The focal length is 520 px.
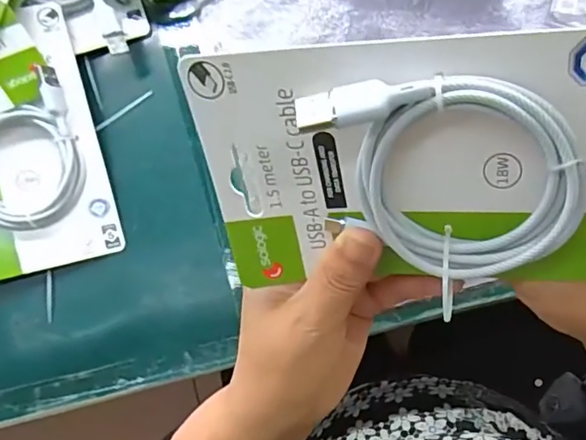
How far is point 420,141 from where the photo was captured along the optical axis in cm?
19.4

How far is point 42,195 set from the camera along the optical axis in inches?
16.16

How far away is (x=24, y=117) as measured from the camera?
41.2 cm

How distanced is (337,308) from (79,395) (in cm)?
24.7

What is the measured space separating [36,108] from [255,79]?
0.260 metres

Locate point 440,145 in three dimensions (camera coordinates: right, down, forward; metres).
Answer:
(0.057, -0.029, 0.194)

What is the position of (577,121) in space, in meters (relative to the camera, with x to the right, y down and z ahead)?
(0.099, -0.035, 0.166)

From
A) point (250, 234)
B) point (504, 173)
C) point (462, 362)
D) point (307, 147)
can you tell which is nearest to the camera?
point (504, 173)

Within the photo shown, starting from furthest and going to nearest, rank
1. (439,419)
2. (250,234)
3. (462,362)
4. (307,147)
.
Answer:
1. (462,362)
2. (439,419)
3. (250,234)
4. (307,147)

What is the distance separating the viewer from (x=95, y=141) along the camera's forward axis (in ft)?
1.369

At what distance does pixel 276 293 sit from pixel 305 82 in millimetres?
96

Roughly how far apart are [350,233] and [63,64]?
296 millimetres

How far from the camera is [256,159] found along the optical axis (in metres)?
0.220

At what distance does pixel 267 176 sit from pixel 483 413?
29.4cm

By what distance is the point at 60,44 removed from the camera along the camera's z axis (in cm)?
42.3

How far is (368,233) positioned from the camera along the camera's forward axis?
211 millimetres

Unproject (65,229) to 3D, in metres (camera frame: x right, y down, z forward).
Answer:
(-0.151, 0.008, 0.407)

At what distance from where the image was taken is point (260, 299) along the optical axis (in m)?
0.244

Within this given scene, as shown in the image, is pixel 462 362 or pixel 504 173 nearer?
pixel 504 173

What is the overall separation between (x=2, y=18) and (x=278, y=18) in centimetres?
17.7

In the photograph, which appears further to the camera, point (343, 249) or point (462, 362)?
point (462, 362)

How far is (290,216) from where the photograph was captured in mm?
230

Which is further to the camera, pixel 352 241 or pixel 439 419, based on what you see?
pixel 439 419
